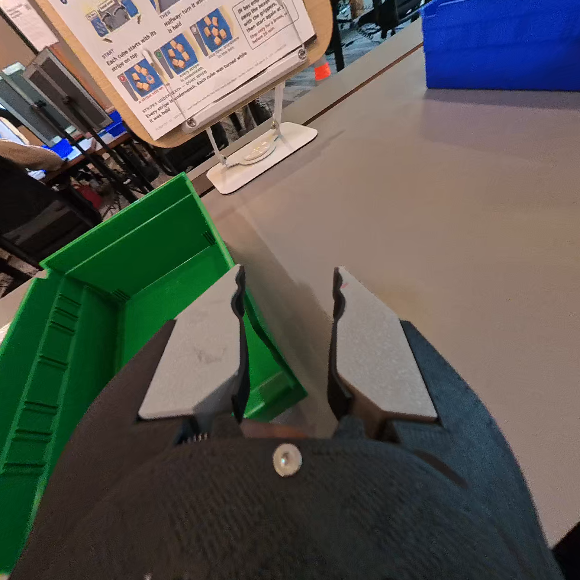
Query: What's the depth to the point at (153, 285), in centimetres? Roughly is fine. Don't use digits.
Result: Thirty-seven centimetres.
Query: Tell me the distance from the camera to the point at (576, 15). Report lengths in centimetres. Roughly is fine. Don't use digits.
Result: Twenty-five centimetres.
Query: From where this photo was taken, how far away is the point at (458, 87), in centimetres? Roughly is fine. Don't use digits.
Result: Thirty-eight centimetres.
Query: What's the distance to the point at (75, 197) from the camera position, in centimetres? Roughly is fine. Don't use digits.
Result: One hundred seventy-two centimetres.
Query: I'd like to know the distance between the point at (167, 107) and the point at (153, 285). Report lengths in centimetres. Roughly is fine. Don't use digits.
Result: Twenty-five centimetres.
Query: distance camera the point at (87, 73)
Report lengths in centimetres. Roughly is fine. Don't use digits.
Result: Three hundred thirty-nine centimetres.
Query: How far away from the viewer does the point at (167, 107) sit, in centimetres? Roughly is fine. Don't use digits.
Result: Thirty-four centimetres.
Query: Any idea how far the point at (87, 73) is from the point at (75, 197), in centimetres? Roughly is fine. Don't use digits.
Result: Three hundred eighteen centimetres.
